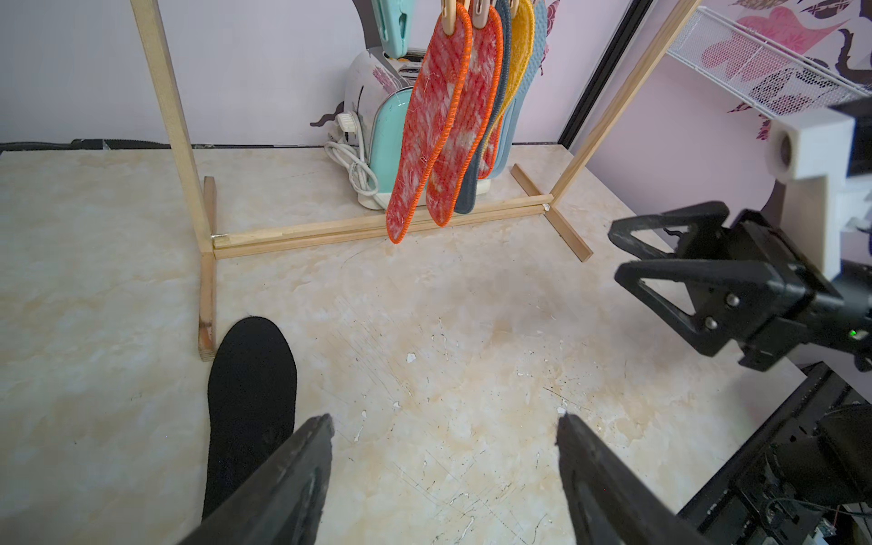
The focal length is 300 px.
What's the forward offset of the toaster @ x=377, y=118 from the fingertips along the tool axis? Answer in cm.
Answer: 40.2
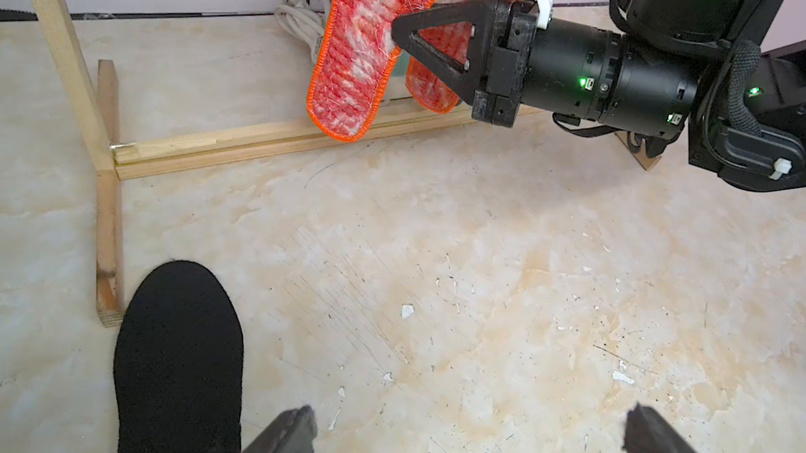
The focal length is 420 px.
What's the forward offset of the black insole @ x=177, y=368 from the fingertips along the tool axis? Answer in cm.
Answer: 15.1
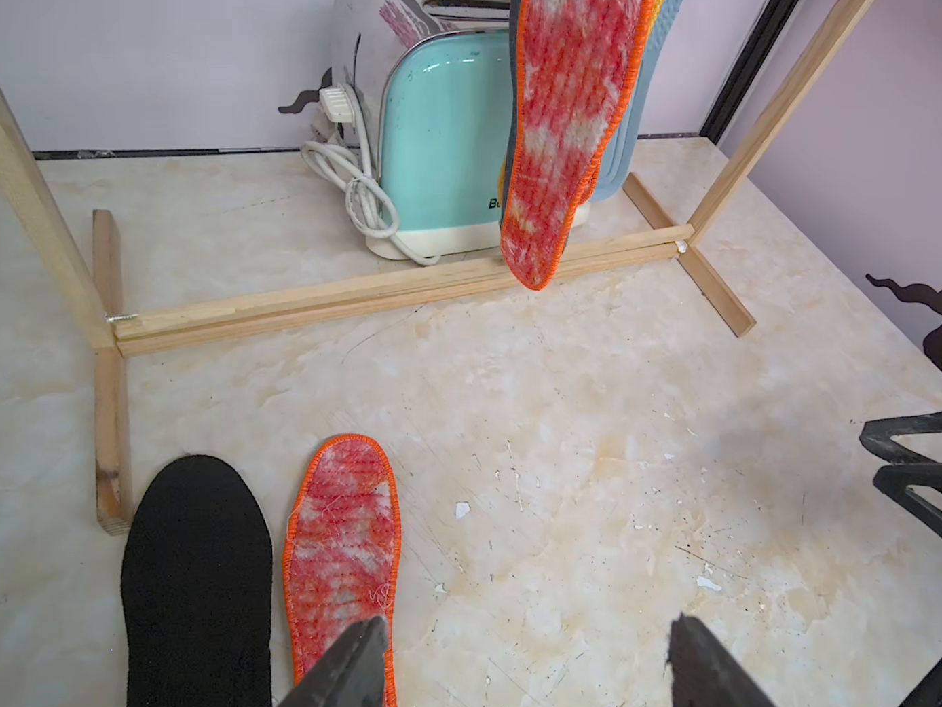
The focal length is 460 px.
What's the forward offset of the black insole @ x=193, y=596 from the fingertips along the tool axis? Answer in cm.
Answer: 12.7
